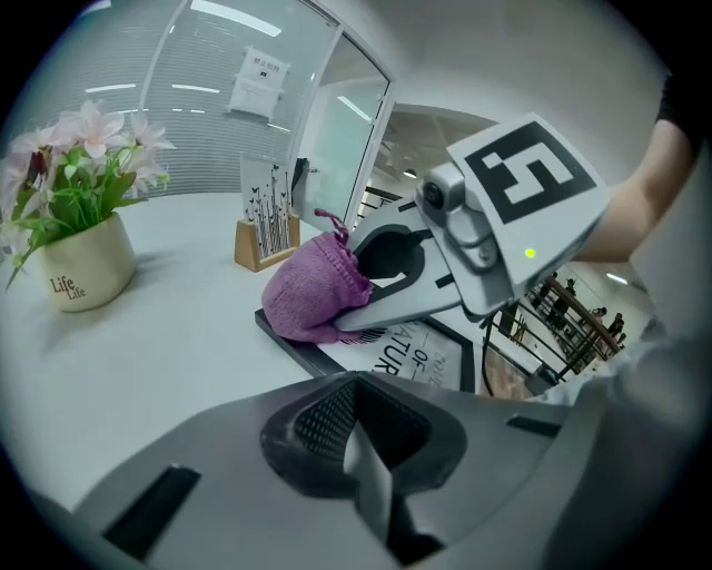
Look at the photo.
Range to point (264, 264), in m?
0.209 meters.
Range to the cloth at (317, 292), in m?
0.116 meters.
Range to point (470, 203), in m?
0.101 meters.
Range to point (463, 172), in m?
0.094 meters.
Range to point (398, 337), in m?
0.169 meters.
